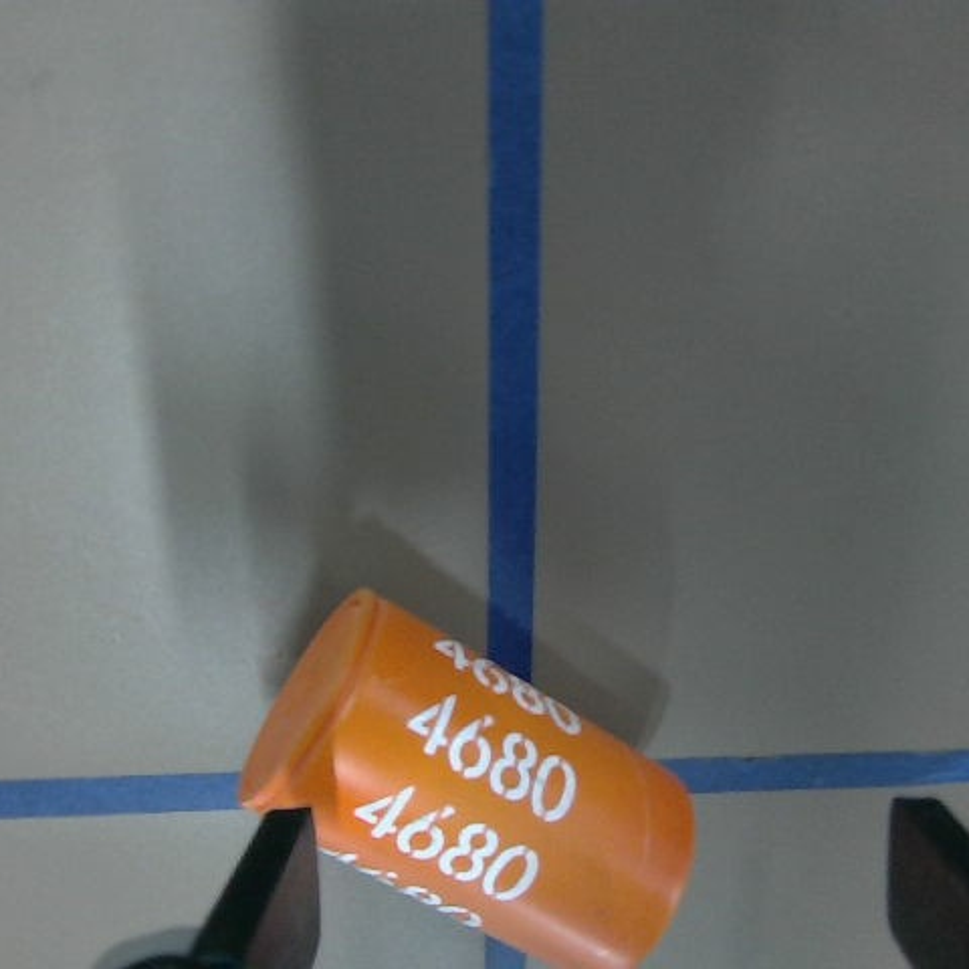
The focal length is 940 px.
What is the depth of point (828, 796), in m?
0.23
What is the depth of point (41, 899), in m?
0.21
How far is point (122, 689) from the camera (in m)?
0.20
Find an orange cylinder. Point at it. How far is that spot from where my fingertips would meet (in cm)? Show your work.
Where the fingertips would meet: at (594, 824), depth: about 16.0 cm
Orange cylinder: at (451, 782), depth: about 15.6 cm
Forward = object depth - fingertip depth = 15.6 - 16.0 = -0.4 cm
Right of the fingertips: about -2.4 cm
Down from the fingertips: about -0.9 cm
Straight-line distance = sqrt(forward^2 + right^2 + down^2) = sqrt((-0.4)^2 + (-2.4)^2 + (-0.9)^2) = 2.6 cm
